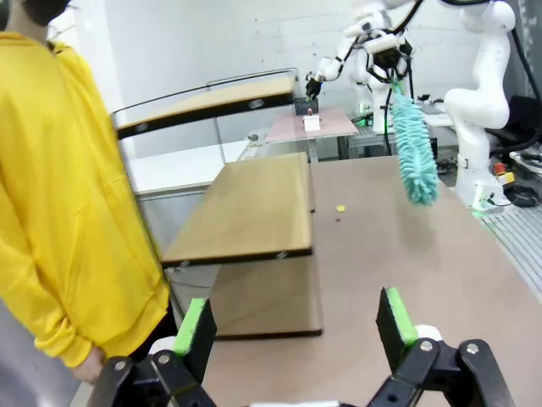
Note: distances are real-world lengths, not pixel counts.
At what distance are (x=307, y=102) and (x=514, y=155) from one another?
1.57m

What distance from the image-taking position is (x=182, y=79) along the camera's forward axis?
2.61 m

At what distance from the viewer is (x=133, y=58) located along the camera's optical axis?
1772 millimetres

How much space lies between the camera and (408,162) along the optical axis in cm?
50.2

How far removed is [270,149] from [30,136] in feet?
6.26

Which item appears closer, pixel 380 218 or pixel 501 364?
pixel 501 364

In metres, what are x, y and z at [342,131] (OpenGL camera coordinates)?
(0.403, 0.545, -1.814)

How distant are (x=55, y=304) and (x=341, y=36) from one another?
3.47m

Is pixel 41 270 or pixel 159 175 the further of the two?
pixel 159 175

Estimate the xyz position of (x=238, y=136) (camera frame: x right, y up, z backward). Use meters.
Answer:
(-0.465, 0.981, -3.511)

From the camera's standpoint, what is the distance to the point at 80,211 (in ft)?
1.58

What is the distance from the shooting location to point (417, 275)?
1.640 feet

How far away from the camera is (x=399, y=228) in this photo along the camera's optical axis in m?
0.64

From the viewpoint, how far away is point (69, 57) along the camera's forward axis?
44.6cm

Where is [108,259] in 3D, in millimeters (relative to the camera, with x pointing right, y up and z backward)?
(-332, -79, -536)

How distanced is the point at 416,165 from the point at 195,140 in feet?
8.67

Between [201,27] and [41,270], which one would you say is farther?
[201,27]

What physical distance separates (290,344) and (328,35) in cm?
336.9

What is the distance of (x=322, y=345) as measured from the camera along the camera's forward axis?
413 millimetres

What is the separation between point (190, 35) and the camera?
280.2cm

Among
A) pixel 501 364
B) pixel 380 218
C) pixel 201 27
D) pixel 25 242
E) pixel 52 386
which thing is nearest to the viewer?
pixel 501 364

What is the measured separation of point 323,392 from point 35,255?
0.51 meters

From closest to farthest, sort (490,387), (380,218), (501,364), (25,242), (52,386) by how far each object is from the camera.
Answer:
(490,387)
(501,364)
(25,242)
(380,218)
(52,386)
